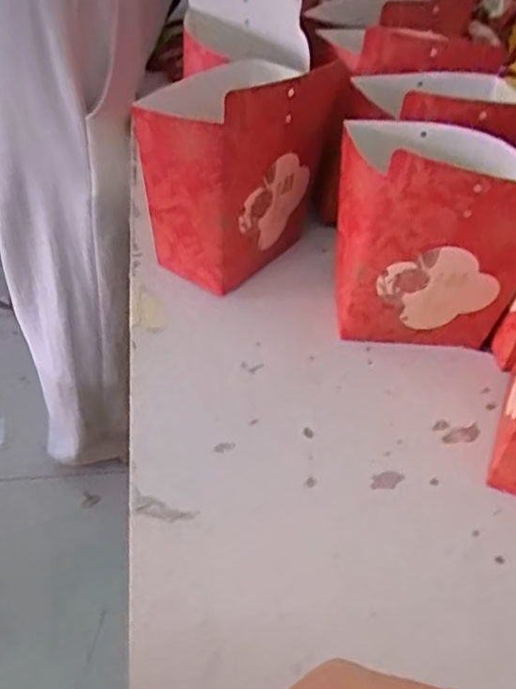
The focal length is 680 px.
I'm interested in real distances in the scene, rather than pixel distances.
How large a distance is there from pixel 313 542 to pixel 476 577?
0.089m

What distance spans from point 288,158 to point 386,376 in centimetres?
16.4

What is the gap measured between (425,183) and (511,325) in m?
0.125

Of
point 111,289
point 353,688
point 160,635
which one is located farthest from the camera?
point 111,289

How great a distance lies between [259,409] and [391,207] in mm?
148

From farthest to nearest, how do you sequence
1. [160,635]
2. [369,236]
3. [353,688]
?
[369,236]
[160,635]
[353,688]

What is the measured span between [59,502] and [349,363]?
2.877ft

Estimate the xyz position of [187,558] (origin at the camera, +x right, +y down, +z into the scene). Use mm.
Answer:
(-38, 116, 361)

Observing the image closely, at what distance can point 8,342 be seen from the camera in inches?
56.25

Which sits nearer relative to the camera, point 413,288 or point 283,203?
point 413,288

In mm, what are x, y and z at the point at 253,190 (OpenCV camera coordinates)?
(-3, -104, 470)

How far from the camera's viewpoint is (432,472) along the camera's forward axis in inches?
16.23

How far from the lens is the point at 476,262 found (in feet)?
1.371

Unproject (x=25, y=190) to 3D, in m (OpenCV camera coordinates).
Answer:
(-0.251, -0.166, 0.737)

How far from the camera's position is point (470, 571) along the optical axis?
1.204 feet

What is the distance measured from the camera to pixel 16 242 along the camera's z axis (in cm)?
80.6

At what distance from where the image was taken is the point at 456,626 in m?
0.346

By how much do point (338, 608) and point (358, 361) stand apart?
18.0 centimetres

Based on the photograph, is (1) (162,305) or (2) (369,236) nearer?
(2) (369,236)

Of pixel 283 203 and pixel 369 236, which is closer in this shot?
pixel 369 236

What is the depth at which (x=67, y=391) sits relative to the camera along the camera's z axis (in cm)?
99.0

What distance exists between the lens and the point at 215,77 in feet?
1.594

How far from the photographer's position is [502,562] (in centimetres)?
37.1
